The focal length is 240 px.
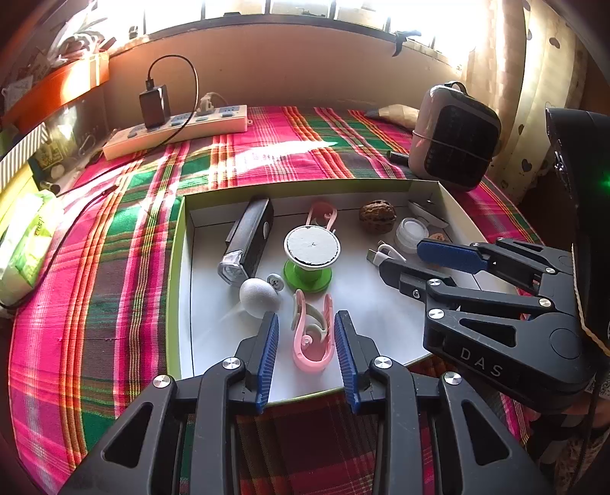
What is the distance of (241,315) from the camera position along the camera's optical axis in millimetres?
141

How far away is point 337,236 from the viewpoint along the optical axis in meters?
0.19

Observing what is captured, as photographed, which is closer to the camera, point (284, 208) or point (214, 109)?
point (284, 208)

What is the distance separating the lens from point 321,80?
0.42 meters

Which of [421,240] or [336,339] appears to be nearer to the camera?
[336,339]

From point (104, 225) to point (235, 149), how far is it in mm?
185

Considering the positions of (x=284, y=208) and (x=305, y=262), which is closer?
(x=305, y=262)

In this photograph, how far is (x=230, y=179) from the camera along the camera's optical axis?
8.98 inches

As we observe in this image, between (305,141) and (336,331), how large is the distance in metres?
0.28

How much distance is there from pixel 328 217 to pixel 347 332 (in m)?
0.10

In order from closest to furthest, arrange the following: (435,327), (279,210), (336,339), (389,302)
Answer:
(435,327) → (336,339) → (389,302) → (279,210)

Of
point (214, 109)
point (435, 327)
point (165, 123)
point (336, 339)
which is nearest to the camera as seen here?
point (435, 327)

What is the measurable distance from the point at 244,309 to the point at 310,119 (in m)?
0.37

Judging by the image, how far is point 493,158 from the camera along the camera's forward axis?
0.35m

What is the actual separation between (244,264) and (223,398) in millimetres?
86

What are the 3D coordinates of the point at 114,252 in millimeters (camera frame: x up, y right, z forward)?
(6, -171, 160)

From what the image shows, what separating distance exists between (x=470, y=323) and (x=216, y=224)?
18.5cm

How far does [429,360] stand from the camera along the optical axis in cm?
13.3

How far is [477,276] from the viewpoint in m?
0.17

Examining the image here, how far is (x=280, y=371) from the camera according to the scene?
123 mm

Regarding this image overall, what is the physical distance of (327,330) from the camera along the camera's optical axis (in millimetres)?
127

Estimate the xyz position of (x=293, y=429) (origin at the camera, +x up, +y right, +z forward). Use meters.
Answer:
(-0.094, -0.006, 0.105)

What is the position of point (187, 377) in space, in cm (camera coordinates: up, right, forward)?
(-6.3, -6.3, 10.2)
